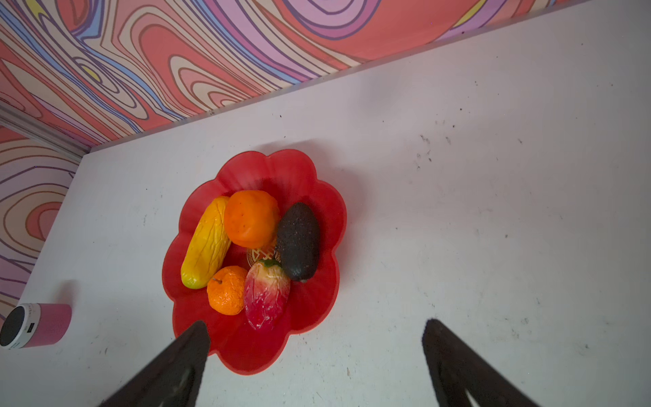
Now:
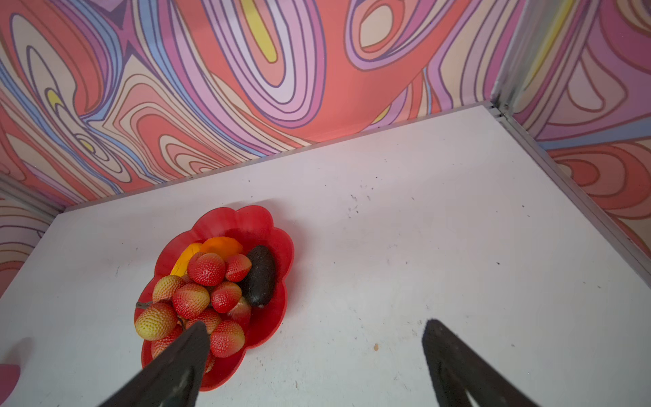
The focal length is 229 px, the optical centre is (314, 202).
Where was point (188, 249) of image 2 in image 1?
[213, 203]
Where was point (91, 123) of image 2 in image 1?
[86, 42]
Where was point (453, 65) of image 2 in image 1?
out of view
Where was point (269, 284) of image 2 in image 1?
[313, 252]
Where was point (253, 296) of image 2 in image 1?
[293, 269]
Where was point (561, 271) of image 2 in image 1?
out of view
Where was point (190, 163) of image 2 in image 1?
[209, 94]
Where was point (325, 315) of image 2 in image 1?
[384, 295]
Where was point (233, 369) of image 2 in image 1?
[275, 356]
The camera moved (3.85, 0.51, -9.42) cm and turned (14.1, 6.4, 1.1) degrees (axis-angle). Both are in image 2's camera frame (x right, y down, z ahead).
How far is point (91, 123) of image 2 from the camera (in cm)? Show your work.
Same point in image 1: (86, 42)
Lens distortion: small, but non-square pixels can throw off triangulation
Estimated depth ≈ 50.4 cm
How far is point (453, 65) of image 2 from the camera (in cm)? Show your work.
Same point in image 1: out of view, so can't triangulate
Estimated depth ≈ 45.4 cm
